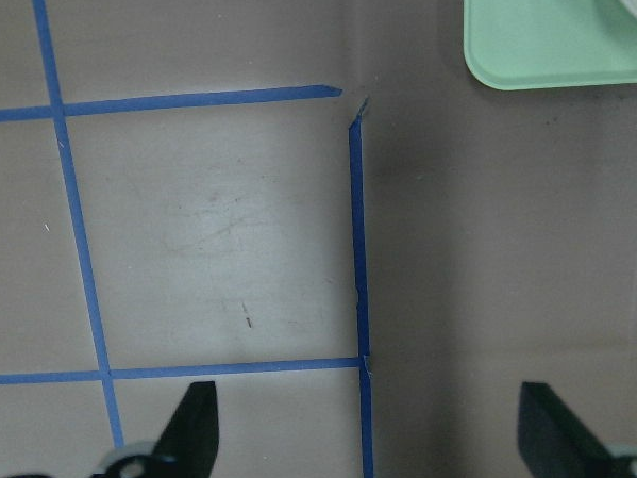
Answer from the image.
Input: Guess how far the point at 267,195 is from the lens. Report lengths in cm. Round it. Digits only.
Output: 41
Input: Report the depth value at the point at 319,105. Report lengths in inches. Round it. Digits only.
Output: 15
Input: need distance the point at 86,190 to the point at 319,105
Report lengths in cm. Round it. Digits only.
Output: 20
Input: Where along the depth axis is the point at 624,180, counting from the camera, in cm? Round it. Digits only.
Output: 40
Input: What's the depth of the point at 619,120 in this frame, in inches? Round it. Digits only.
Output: 15
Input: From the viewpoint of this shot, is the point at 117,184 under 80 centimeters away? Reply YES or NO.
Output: YES
